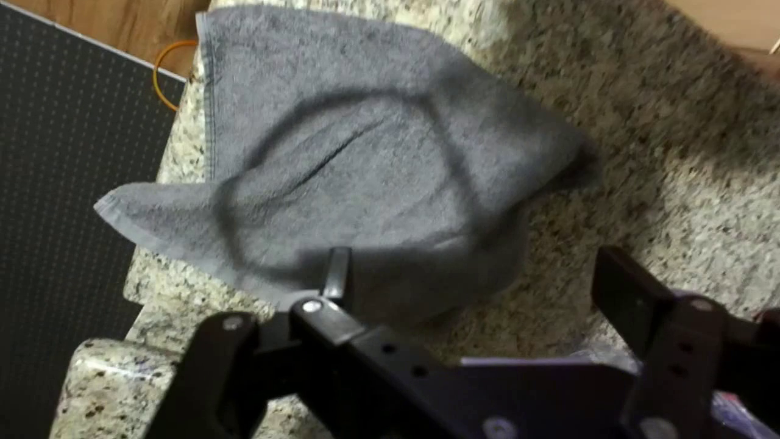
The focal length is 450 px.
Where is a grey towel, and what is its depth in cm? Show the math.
Position in the image: (386, 154)
Edges: (205, 95), (518, 266)
Span in pixels = √((518 - 205)² + (266 - 95)²) = 357 px
Actual span ≈ 34.1 cm
Distance = focal length × actual span / span in pixels = 450 × 34.1 / 357 = 43.0 cm
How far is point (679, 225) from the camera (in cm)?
52.5
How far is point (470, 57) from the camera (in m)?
0.41
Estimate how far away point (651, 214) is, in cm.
51.2
